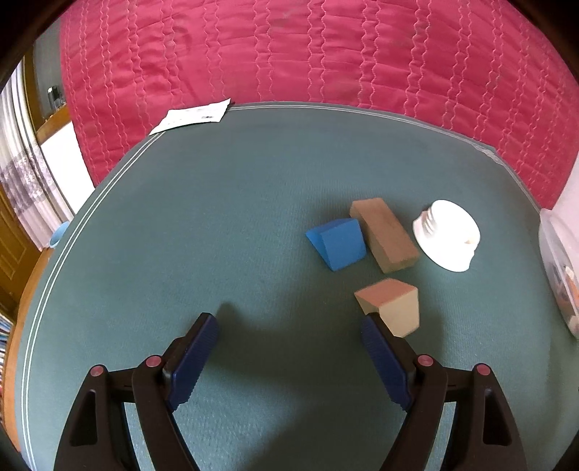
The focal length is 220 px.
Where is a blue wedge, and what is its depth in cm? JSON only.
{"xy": [338, 245], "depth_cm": 14.0}
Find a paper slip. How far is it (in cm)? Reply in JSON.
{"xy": [192, 116], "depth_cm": 32.9}
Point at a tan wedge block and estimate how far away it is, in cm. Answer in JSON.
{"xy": [393, 308], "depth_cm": 10.9}
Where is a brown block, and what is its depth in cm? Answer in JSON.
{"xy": [385, 236], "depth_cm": 14.4}
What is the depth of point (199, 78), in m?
0.325
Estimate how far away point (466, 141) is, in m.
0.324
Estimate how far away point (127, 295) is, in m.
0.133
